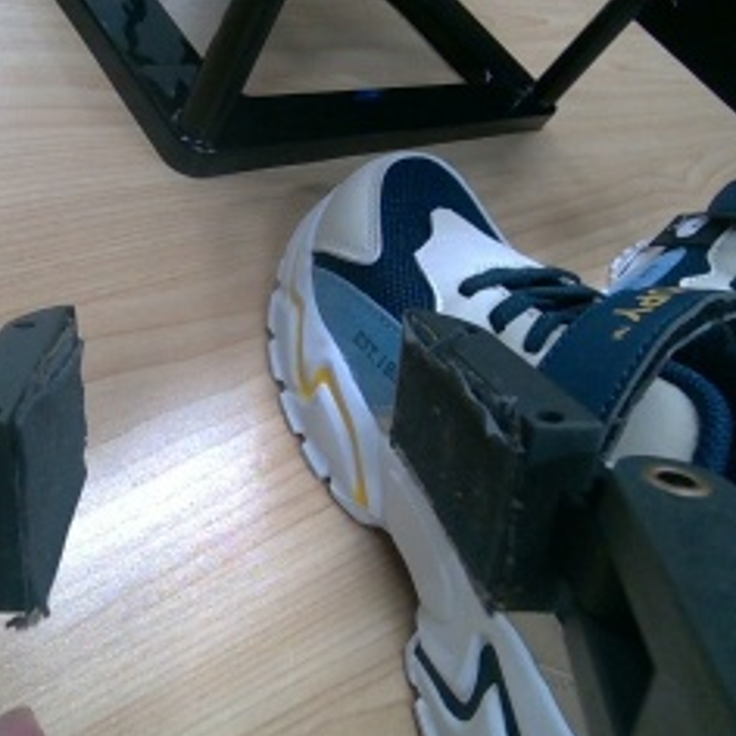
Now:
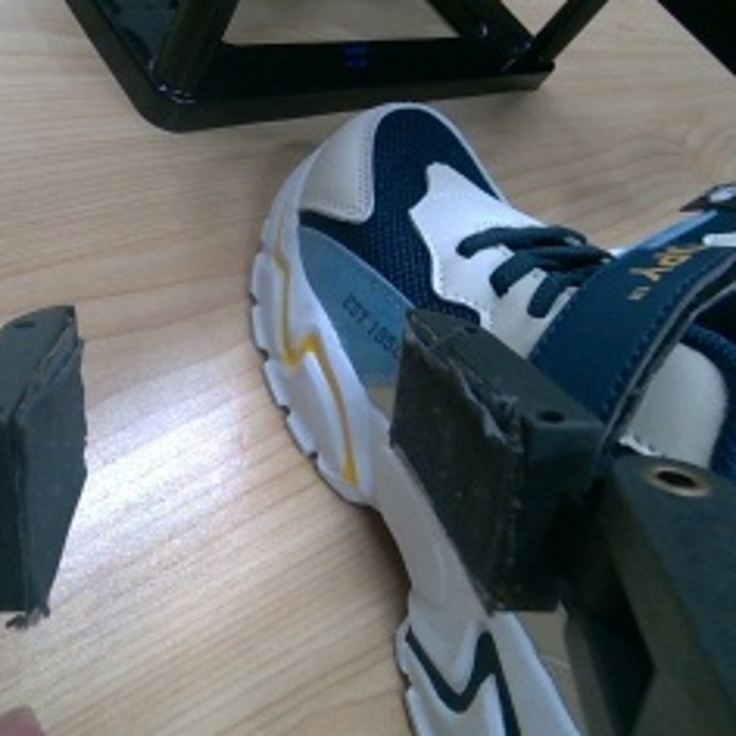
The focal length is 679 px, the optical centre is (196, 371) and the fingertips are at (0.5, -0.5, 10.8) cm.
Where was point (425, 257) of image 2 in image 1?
[429, 296]
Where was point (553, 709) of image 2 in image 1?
[551, 716]
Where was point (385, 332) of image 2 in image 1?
[392, 365]
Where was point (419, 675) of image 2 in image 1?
[427, 686]
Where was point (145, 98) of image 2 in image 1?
[168, 147]
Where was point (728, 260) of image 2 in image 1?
[701, 302]
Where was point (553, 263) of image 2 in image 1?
[547, 302]
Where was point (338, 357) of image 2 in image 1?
[349, 387]
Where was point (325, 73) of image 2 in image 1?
[338, 120]
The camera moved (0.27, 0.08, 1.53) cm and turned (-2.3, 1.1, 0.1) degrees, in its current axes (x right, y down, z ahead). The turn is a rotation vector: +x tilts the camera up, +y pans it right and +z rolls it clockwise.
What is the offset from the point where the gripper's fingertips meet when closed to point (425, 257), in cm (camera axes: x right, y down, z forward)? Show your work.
In image 1: (429, 296)
Lens distortion: small, but there's too little parallax to triangulate reliably
Estimated depth ≈ 17.3 cm
Right of the camera = (x − centre x) × depth / focal length = (425 − 196) × 17.3 / 679 = 5.8 cm
Down from the camera = (y − centre y) × depth / focal length = (257 − 371) × 17.3 / 679 = -2.9 cm
From the fingertips = (right, down, depth) − fingertips = (5.8, -2.9, 17.3) − (0.5, -0.5, 10.8) = (5.3, -2.4, 6.5) cm
Between the fingers? no
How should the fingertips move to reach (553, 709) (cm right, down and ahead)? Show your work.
In image 1: (551, 716)
Lens distortion: small
Corrected for the turn = (551, 716) rotated by (2.3, -1.1, -0.1) degrees = (529, 679)
Shift in y = 679 − 709 = -30 px
Pixels from centre = 679 − 371 = 308 px
Depth = (focal length × move down − pixels from centre × move ahead) / shift = (679 × 0.08 − 308 × 1.53) / (-30) = (54.32 − 471.24) / (-30) = -416.92 / (-30) = 13.9 cm
Right of the camera = (x − centre x) × depth / focal length = (553 − 196) × 13.9 / 679 = 7.3 cm
Down from the camera = (y − centre y) × depth / focal length = (709 − 371) × 13.9 / 679 = 6.9 cm
From the fingertips = (right, down, depth) − fingertips = (7.3, 6.9, 13.9) − (0.5, -0.5, 10.8) = (6.8, 7.4, 3.1) cm
Between the fingers? no
